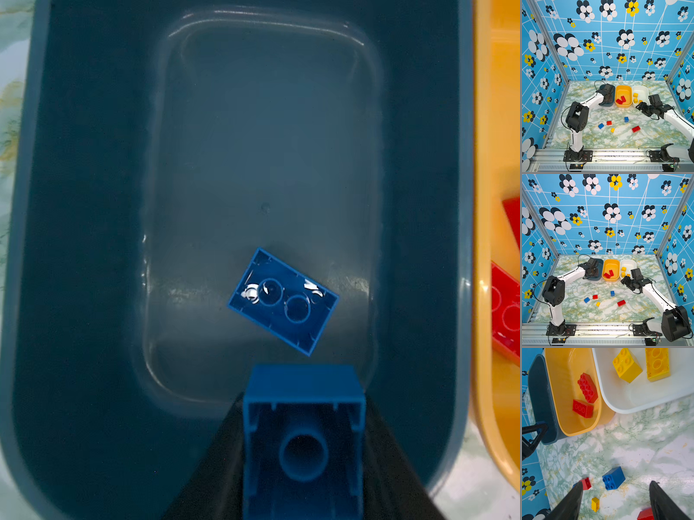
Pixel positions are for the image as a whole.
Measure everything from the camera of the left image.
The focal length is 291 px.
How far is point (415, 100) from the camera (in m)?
0.145
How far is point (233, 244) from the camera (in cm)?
16.6
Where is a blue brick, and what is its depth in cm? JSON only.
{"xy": [302, 388], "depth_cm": 8.0}
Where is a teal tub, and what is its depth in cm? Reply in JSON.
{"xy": [71, 270], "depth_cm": 12.0}
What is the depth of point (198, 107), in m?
0.169
